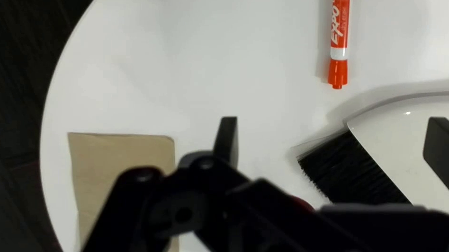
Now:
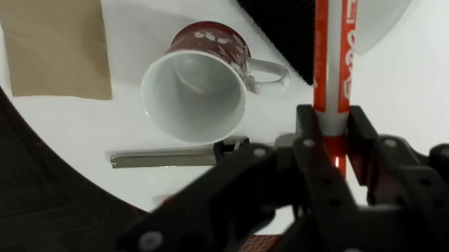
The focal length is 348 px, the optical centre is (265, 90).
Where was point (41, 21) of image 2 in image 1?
hidden
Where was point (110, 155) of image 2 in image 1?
out of view
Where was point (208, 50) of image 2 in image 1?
out of view
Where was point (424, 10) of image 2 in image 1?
out of view
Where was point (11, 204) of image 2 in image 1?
out of view
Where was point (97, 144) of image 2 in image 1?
out of view
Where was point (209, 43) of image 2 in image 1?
hidden
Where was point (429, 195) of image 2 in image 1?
on the gripper
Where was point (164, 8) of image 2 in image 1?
hidden
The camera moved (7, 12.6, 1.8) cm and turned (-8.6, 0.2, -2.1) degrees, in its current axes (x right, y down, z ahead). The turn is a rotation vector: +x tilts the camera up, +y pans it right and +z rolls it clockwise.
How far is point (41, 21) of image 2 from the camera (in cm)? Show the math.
In image 1: hidden, so can't triangulate
Depth: about 36.0 cm
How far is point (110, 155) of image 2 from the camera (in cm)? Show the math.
In image 1: out of view, so can't triangulate
Depth: about 44.5 cm
